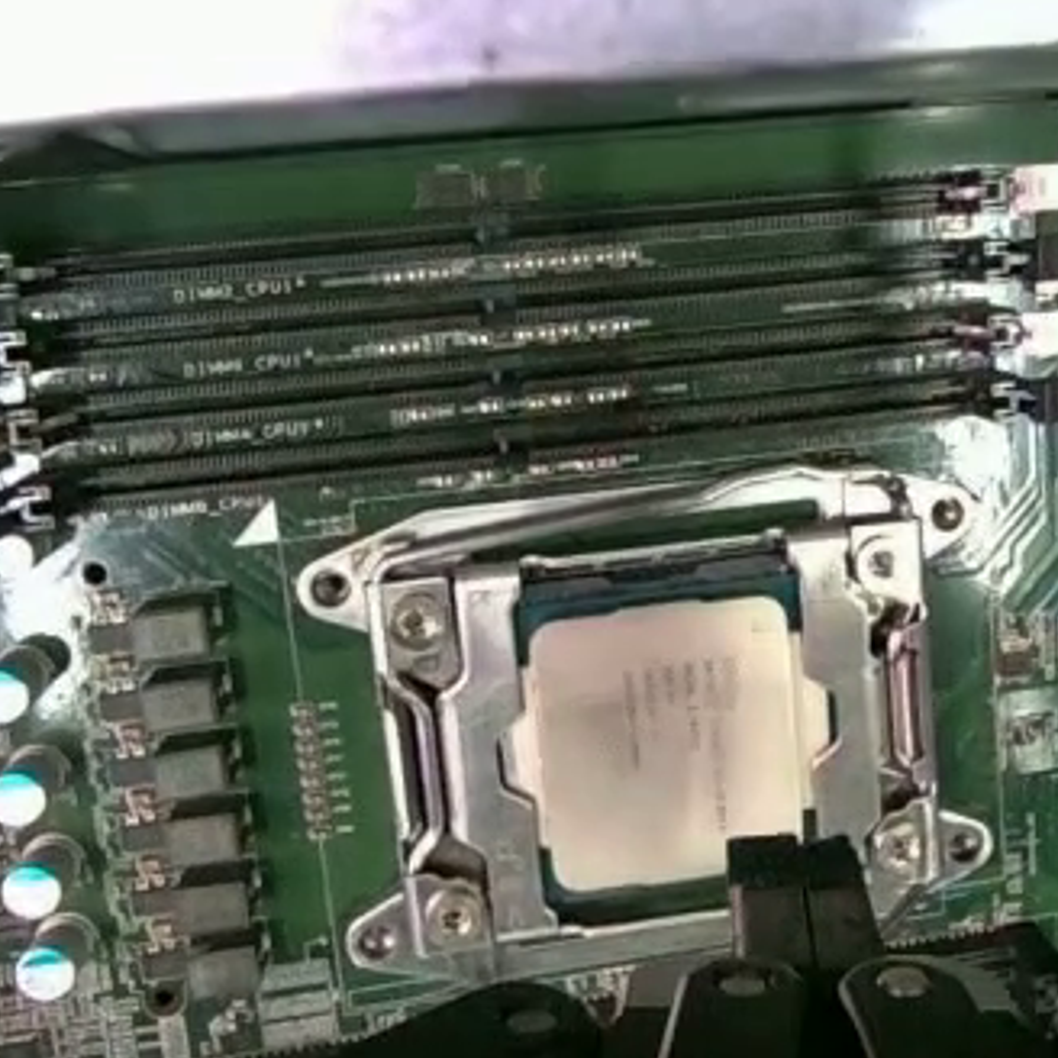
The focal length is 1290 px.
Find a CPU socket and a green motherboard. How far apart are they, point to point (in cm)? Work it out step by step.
CPU socket: pixel (630, 678), depth ≈ 18.8 cm
Green motherboard: pixel (49, 417), depth ≈ 17.3 cm
Difference in the image plane ≈ 8.7 cm
Depth difference = 18.8 - 17.3 = 1.5 cm
Straight-line distance = √(difference in the image plane² + depth difference²) = √(8.7² + 1.5²) = 8.8 cm
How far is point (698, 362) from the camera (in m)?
0.19
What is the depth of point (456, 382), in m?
0.18
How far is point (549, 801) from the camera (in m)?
0.19
